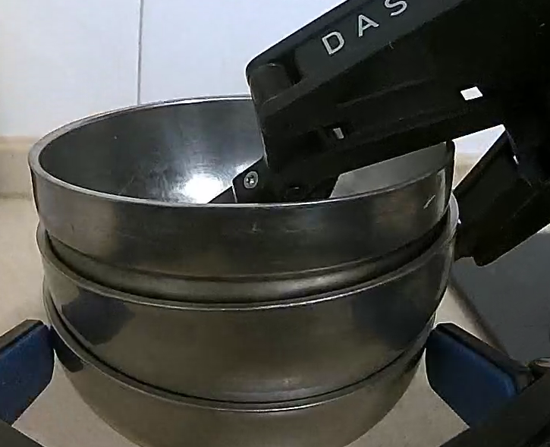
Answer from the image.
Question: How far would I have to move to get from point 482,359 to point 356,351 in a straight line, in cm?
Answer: approx. 2.8 cm

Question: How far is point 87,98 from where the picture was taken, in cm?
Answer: approx. 39.2 cm

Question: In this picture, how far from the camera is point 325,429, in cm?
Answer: approx. 12.0 cm

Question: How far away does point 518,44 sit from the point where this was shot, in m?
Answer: approx. 0.111 m

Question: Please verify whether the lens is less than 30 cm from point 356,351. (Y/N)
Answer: Y

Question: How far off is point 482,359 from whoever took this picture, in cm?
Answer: approx. 11.5 cm

